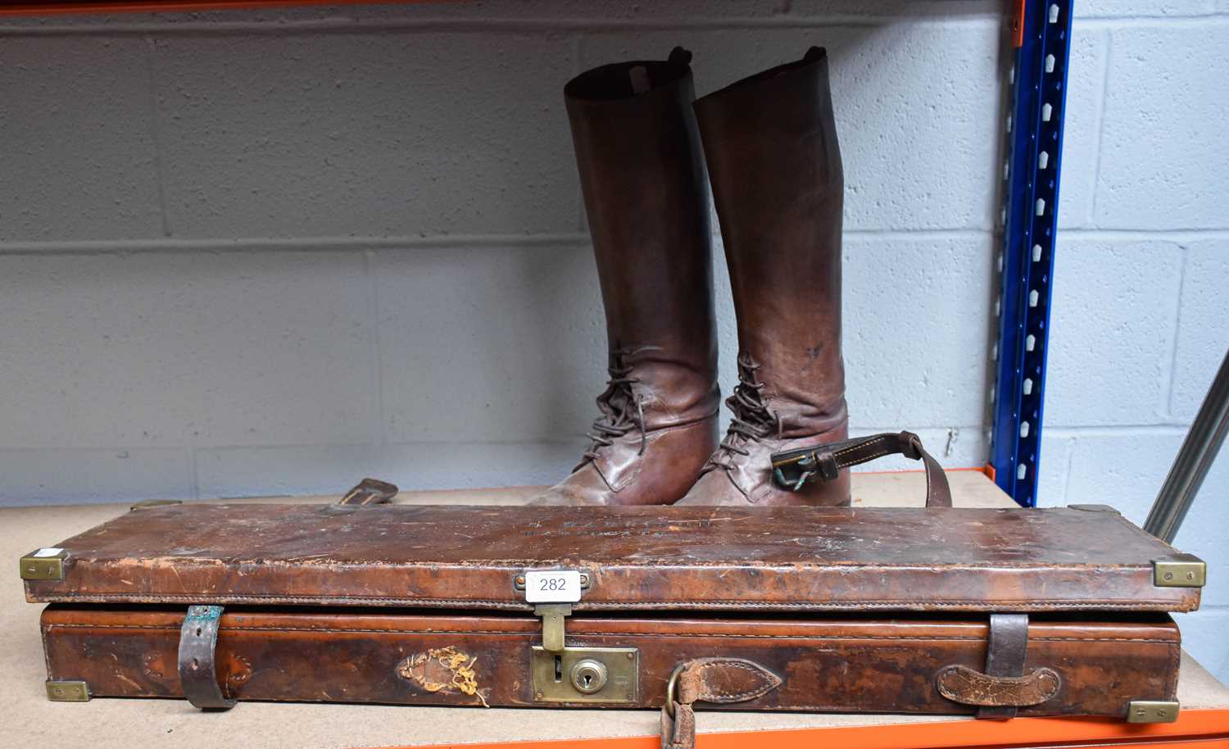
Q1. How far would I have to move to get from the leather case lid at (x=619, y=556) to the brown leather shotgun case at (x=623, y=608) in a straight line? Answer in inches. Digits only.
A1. 1.5

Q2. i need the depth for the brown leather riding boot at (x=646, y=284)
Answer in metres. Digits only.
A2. 1.248

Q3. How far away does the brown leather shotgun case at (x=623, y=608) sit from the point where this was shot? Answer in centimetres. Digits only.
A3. 97.2

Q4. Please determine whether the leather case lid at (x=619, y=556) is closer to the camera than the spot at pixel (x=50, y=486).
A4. Yes

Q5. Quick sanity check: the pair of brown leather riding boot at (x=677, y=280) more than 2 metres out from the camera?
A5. No

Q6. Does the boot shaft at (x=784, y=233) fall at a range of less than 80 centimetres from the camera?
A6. No

